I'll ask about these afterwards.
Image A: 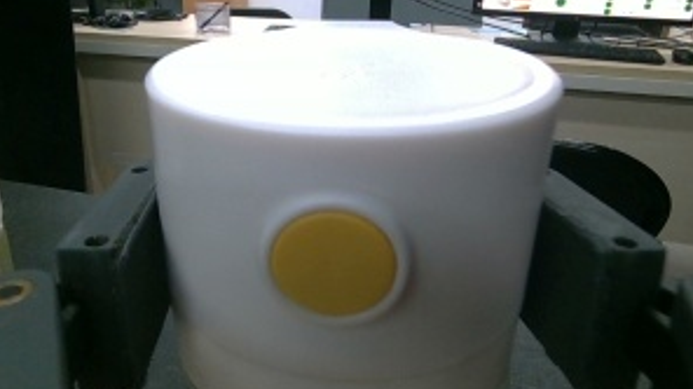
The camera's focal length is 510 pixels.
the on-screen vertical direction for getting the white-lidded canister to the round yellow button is down
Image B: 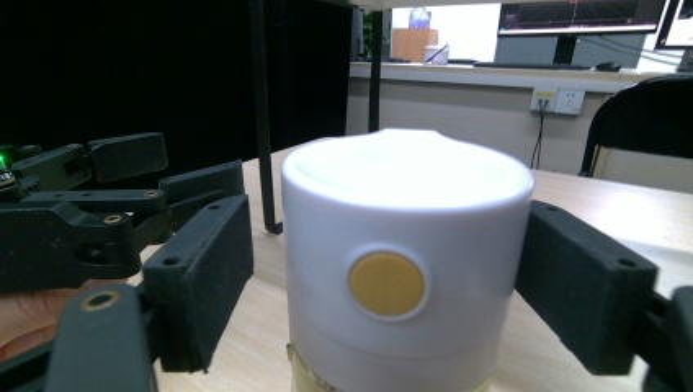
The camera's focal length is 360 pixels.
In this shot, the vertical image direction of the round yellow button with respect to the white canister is down.
